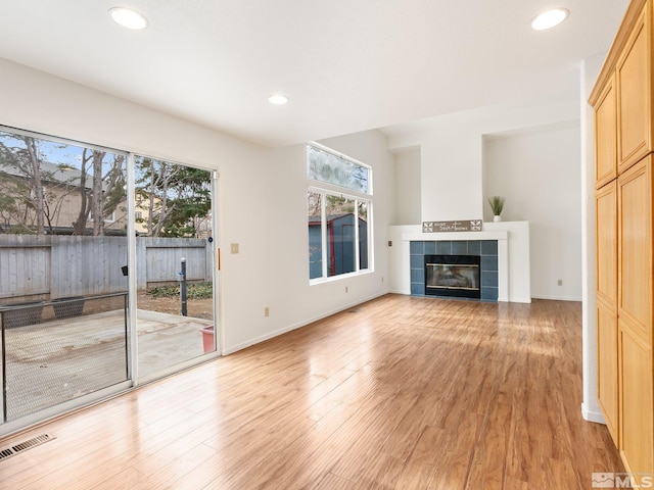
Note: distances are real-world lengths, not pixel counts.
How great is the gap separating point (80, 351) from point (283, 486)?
198 centimetres

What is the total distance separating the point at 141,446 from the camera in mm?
2016

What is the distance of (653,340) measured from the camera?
47.8 inches

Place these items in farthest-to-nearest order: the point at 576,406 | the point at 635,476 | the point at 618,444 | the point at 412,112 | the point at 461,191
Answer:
the point at 461,191
the point at 412,112
the point at 576,406
the point at 618,444
the point at 635,476

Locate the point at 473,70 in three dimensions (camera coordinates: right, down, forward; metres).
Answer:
(1.04, -1.23, 2.35)

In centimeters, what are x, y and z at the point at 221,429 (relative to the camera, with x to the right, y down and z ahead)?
(-70, 122, 219)

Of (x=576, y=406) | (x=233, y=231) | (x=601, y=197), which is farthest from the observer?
(x=233, y=231)

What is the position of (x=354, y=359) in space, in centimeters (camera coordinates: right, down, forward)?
(28, 120, 345)

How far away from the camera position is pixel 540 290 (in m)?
6.57

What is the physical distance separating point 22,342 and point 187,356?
4.44 feet

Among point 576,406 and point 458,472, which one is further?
point 576,406

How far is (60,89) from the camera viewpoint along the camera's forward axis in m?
2.38

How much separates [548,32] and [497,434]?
2.44m

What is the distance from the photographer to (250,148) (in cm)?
401

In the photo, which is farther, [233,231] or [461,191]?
[461,191]

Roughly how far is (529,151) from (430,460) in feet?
21.8

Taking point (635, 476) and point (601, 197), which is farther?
point (601, 197)

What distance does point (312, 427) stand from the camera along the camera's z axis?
7.23 ft

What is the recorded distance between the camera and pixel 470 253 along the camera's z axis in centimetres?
674

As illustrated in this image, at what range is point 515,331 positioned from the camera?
438 centimetres

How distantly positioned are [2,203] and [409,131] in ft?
22.1

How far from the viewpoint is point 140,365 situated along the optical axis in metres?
2.95

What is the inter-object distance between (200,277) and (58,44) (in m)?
2.17
